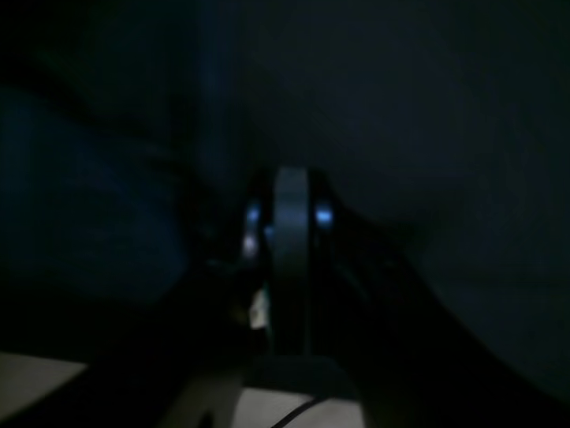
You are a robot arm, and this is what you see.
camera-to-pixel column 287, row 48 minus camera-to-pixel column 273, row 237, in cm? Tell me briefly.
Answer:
Close to 5.4 centimeters.
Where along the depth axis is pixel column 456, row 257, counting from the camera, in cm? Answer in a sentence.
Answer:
It's roughly 14.3 centimeters from the lens.
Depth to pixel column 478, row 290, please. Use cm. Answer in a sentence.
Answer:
It's roughly 14.4 centimeters from the lens.
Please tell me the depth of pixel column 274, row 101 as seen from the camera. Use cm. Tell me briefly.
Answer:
Somewhere near 14.8 centimeters.
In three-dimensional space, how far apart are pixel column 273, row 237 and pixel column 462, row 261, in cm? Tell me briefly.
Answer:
Roughly 8.3 centimeters in a straight line.
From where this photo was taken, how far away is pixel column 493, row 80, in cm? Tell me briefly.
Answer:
Approximately 13.2 centimeters.
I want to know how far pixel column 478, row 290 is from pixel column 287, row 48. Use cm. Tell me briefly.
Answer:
Close to 10.3 centimeters.
